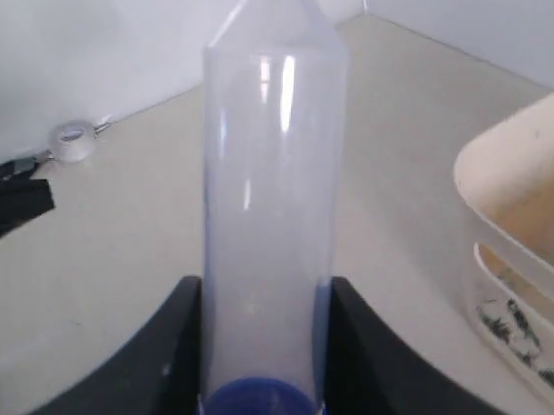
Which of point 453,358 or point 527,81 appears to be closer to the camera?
point 453,358

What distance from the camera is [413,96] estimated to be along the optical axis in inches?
26.31

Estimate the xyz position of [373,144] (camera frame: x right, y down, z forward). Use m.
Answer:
(0.120, -0.078, 0.608)

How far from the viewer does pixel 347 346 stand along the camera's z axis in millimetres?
91

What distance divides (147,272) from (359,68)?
1.508ft

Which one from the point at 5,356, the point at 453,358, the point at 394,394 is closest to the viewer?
the point at 394,394

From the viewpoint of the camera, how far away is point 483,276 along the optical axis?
0.318m

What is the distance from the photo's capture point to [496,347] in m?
0.359

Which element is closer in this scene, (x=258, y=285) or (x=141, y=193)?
(x=258, y=285)

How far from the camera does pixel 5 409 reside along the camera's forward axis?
1.433 ft

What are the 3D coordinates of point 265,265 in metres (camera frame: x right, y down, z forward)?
(-0.002, 0.012, 0.100)

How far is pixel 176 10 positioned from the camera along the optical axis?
0.710 meters

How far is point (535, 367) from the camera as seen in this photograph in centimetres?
32.2

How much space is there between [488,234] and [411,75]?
479 millimetres

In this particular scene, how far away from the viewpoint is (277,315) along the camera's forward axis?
0.332 feet

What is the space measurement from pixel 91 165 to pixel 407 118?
45.5cm

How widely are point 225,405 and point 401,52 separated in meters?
0.758

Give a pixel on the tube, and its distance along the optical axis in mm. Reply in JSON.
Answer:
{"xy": [267, 183], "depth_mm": 97}
